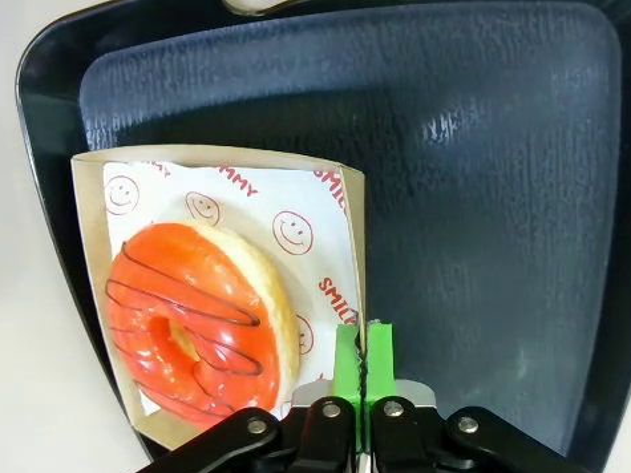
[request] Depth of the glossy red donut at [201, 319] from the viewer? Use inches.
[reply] Estimated at 6.7 in.
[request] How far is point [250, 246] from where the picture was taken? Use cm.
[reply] The camera is 16.8 cm from point [250, 246].
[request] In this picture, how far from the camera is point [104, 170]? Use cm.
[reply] That's 18.7 cm.
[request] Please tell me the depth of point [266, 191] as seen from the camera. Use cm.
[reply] Roughly 16.3 cm from the viewpoint.
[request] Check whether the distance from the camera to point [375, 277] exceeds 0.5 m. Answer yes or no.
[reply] No.
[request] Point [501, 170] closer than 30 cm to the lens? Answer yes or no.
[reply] Yes.
